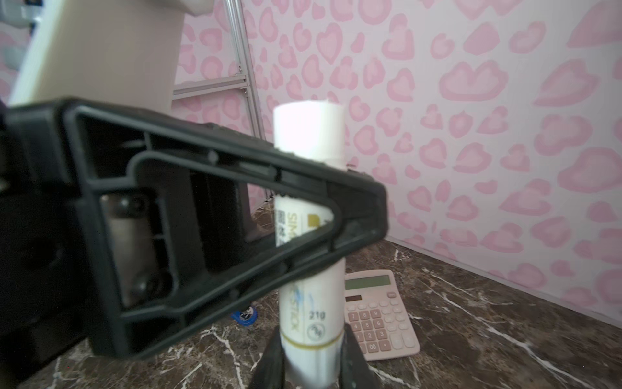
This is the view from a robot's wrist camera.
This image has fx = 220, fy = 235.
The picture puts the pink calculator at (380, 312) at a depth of 417mm.
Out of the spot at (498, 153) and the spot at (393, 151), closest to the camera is the spot at (498, 153).
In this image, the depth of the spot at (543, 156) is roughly 381mm.
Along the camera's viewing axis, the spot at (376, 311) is 421mm out.
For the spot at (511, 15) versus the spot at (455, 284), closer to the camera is the spot at (511, 15).
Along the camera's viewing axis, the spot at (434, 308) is 439mm out.
